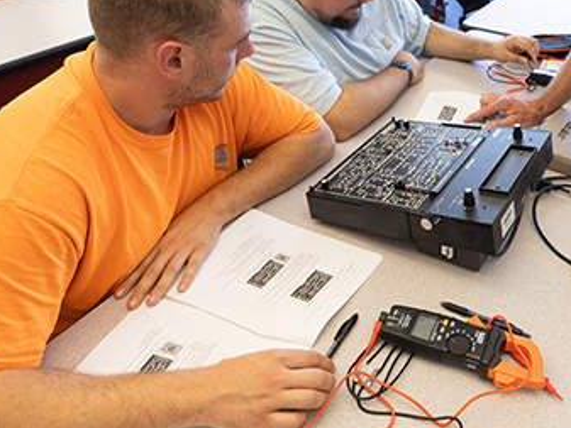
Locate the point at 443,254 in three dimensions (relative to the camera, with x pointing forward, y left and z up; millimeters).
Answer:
(953, -275, -72)

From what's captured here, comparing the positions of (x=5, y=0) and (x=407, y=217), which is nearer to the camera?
(x=407, y=217)

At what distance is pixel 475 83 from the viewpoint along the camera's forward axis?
1517mm

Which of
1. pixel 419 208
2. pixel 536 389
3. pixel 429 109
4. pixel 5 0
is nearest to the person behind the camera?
pixel 536 389

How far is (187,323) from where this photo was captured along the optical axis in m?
0.97

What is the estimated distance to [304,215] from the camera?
1.15 meters

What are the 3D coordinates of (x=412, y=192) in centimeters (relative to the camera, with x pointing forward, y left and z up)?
(96, -22, 4)

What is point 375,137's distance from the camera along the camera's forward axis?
1.16 metres

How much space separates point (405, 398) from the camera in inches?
31.2

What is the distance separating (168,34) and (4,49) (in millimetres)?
1455

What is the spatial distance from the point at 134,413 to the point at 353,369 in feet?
0.91

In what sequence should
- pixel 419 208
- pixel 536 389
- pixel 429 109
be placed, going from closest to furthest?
1. pixel 536 389
2. pixel 419 208
3. pixel 429 109

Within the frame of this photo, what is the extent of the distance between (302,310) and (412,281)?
18 cm

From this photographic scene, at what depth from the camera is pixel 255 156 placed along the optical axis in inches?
51.7

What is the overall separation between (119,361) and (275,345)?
8.6 inches

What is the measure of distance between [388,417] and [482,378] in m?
0.14

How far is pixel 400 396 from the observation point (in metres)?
0.80

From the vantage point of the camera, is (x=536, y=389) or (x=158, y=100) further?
(x=158, y=100)

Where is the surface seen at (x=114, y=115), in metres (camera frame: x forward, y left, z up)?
(1.00, 0.26, 0.17)

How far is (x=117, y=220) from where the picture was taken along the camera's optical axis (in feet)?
3.37

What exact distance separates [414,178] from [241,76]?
1.46 feet

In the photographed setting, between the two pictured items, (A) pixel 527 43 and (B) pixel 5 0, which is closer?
(A) pixel 527 43

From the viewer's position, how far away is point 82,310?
1108mm
